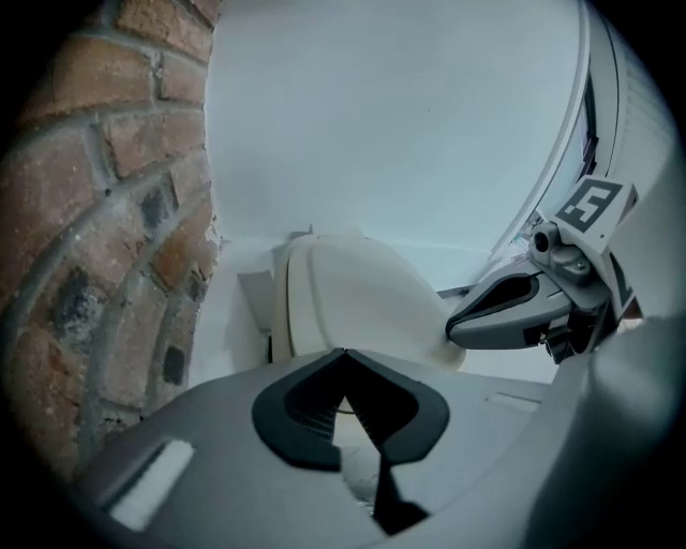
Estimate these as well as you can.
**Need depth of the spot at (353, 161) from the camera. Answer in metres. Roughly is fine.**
0.25

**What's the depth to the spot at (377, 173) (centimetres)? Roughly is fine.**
28

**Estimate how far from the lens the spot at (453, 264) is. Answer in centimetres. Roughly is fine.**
60

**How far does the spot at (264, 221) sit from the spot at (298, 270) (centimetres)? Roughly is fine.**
17

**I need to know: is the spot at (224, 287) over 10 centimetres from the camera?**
Yes.

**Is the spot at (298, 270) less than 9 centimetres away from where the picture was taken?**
No.

